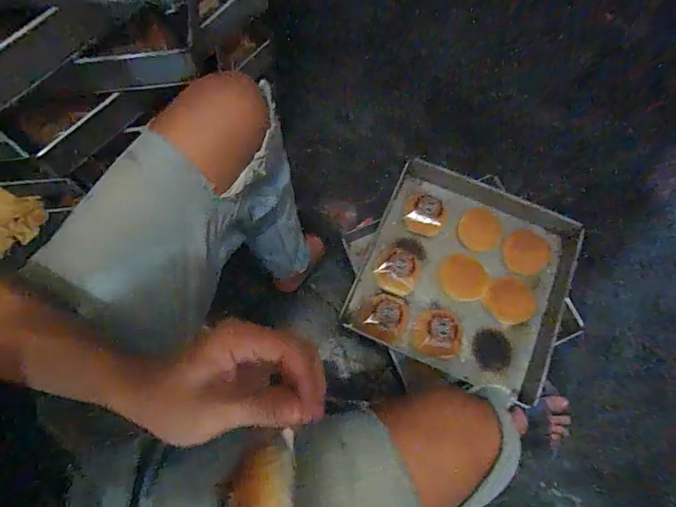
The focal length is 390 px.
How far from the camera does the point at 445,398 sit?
41.1 centimetres

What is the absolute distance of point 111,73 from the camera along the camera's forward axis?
467 millimetres

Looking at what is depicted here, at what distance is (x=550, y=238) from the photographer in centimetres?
87.2

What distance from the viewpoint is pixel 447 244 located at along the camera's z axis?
2.864ft

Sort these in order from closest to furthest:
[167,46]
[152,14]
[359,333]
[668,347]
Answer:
[152,14], [167,46], [359,333], [668,347]

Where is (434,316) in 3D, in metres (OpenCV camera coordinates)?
(0.200, 0.131, 0.804)

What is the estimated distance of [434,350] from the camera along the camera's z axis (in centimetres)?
78.3

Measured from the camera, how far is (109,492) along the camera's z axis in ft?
1.156

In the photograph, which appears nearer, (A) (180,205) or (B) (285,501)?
(B) (285,501)

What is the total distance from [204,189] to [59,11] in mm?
218

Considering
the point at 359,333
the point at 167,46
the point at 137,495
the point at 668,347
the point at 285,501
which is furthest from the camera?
the point at 668,347

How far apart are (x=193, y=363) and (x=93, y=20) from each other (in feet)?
1.249

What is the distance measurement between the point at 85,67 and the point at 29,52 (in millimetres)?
51

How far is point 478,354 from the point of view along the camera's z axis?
81.7 centimetres

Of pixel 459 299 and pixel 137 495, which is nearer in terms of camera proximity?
pixel 137 495

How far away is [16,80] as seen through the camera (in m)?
0.452

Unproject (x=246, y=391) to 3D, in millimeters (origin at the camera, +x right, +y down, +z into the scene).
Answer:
(-59, 89, 250)

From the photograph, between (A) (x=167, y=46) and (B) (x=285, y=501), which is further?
(A) (x=167, y=46)

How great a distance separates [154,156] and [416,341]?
0.575 m

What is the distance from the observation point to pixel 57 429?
0.361m

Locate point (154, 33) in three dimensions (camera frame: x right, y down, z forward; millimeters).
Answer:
(-197, -237, 417)

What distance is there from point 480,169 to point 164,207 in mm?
692

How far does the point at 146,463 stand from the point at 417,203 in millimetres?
682
